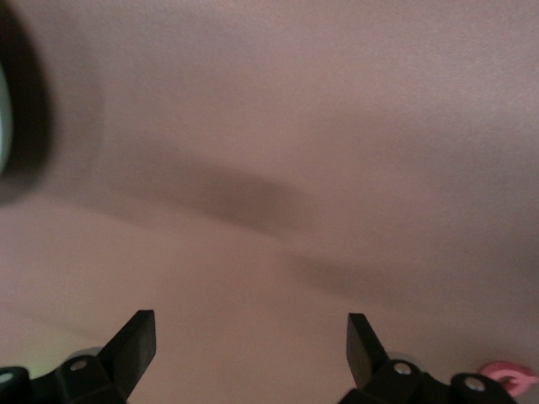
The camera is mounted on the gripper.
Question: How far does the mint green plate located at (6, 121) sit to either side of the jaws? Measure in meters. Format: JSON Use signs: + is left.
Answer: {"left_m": 0.158}

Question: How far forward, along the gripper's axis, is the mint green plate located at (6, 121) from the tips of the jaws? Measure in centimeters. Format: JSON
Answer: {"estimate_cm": 5.1}

